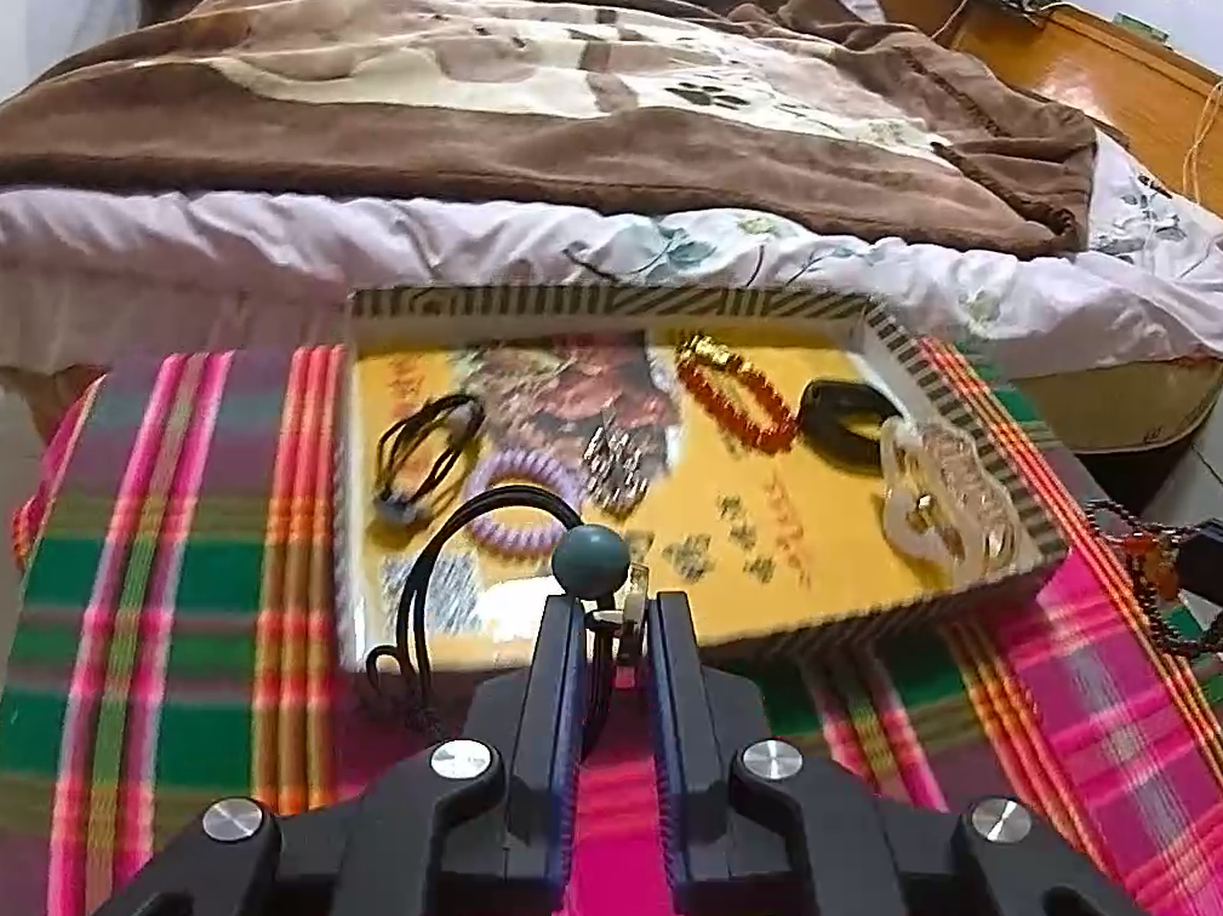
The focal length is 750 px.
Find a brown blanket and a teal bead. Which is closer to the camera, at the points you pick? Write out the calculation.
Brown blanket: pixel (329, 78), depth ≈ 81.6 cm
Teal bead: pixel (592, 559), depth ≈ 12.4 cm
Depths: 12.4 < 81.6
Closer: teal bead
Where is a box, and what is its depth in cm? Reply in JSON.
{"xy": [781, 559], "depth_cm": 32.6}
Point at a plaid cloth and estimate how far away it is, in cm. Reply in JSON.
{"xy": [175, 658], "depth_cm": 23.4}
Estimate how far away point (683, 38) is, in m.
1.538
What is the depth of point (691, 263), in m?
0.669
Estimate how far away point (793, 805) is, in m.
0.068
